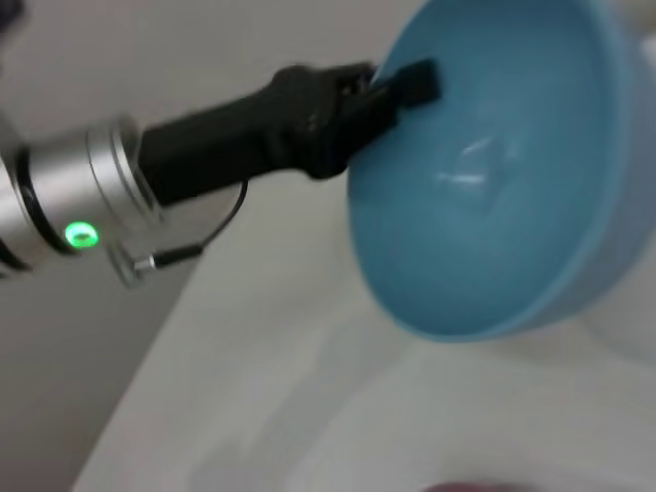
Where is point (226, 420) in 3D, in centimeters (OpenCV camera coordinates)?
(-10.8, 17.2, 62.0)

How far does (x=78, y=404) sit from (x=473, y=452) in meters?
0.751

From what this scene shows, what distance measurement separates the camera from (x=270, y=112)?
34.3cm

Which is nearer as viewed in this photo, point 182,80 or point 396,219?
point 396,219

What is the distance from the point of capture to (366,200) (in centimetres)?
40.1

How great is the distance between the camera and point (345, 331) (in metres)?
0.549

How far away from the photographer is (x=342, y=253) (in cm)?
61.2

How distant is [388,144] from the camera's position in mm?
387

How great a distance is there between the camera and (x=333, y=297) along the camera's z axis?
0.588m

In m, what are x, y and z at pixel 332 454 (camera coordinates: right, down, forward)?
(-0.002, 0.161, 0.484)

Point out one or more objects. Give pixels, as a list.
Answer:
- bowl [492, 174]

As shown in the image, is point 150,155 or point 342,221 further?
point 342,221

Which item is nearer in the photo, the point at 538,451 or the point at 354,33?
the point at 538,451

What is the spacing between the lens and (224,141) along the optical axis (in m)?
0.342

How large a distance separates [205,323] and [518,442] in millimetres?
461

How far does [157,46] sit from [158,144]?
0.353 meters

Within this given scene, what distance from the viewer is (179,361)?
2.467ft

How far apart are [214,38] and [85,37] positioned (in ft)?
0.526
